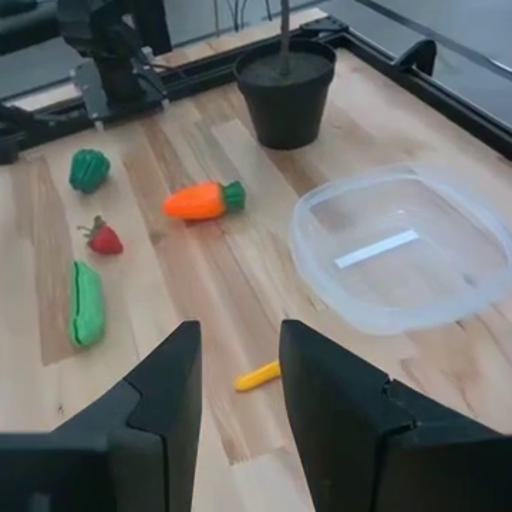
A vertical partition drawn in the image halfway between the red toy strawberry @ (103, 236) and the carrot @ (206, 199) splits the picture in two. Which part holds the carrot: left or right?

right

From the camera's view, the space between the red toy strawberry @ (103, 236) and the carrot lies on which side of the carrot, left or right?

left

